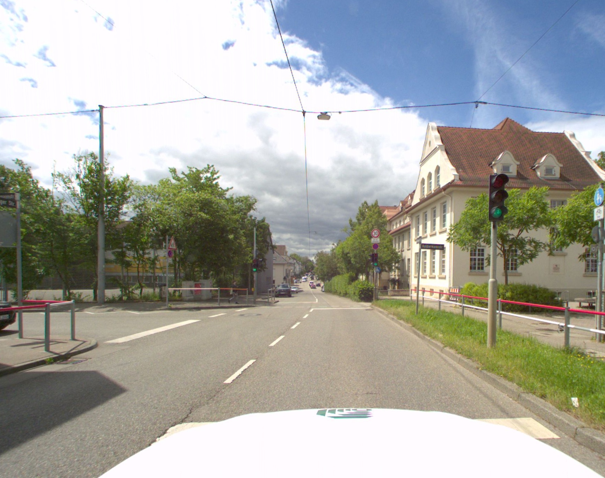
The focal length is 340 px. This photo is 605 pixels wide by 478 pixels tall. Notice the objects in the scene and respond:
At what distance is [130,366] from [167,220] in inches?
726

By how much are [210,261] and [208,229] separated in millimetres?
2663

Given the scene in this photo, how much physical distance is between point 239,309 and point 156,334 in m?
9.05

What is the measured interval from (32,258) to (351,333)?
2053cm

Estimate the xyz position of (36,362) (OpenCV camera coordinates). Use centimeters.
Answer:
(-497, 234, 678)

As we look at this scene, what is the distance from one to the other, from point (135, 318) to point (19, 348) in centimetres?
723

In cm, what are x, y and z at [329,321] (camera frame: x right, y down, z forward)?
(109, 313, 1273)

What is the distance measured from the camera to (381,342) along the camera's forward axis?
786cm

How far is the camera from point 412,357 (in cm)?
636

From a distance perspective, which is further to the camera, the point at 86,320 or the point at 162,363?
the point at 86,320

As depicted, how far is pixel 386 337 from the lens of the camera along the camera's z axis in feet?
28.4

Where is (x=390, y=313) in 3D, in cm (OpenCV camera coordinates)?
(373, 306, 1360)

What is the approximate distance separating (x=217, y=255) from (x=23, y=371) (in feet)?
81.1

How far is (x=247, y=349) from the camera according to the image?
25.4 feet

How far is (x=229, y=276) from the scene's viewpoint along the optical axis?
126 feet

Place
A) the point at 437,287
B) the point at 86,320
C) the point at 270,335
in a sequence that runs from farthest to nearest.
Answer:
the point at 437,287
the point at 86,320
the point at 270,335

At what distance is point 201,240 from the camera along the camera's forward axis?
2826cm

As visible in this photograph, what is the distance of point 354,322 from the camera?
12.2m

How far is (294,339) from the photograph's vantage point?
886cm

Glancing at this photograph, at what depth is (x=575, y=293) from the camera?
84.2ft

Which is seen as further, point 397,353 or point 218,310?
point 218,310

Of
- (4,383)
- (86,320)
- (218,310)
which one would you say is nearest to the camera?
(4,383)

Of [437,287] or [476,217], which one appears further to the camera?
[437,287]
